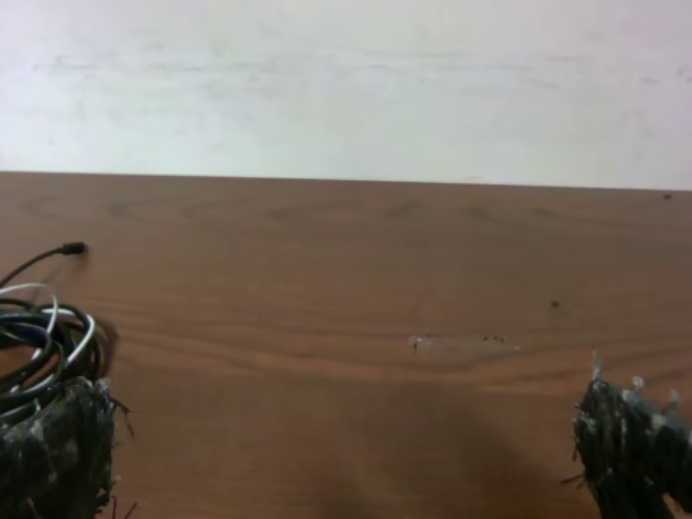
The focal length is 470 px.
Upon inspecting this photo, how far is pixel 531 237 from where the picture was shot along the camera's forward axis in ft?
1.594

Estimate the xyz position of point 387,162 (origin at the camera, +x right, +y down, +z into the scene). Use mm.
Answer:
(51, -121, 582)

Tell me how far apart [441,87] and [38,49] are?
0.484 m

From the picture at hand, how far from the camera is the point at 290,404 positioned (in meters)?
0.303

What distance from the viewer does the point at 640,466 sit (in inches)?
2.81

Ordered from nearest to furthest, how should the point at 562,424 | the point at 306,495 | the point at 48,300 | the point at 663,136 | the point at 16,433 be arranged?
the point at 16,433 < the point at 306,495 < the point at 562,424 < the point at 48,300 < the point at 663,136

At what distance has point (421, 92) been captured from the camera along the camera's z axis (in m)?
0.536

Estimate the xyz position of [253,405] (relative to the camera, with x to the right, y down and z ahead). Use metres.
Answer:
(-0.060, 0.095, 0.302)

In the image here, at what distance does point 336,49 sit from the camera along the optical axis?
52.1cm

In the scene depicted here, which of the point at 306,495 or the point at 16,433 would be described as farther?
the point at 306,495

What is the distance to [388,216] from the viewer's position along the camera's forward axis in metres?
0.524

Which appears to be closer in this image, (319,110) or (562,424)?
(562,424)

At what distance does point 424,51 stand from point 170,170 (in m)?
0.352

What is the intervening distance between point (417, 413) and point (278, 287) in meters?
0.171

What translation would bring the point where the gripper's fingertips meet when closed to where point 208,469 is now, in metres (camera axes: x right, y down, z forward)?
(-0.076, 0.085, 0.168)

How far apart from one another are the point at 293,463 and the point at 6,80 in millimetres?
606

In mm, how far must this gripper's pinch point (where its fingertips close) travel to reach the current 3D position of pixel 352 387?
227

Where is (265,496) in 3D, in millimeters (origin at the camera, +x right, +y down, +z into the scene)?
(-43, 128, 250)

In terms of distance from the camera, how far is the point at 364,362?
33.6 centimetres

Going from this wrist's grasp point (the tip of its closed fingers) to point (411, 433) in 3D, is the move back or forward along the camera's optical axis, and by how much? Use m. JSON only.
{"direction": "forward", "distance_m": 0.190}

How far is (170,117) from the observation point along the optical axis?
577 mm

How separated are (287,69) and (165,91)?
15.5 cm

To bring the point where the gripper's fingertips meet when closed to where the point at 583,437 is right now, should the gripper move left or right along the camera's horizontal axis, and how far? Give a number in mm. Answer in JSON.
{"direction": "right", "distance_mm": 47}

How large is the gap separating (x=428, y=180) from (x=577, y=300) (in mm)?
253

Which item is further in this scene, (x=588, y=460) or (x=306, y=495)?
(x=306, y=495)

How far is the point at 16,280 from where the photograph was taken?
1.374ft

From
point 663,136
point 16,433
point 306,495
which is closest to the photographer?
point 16,433
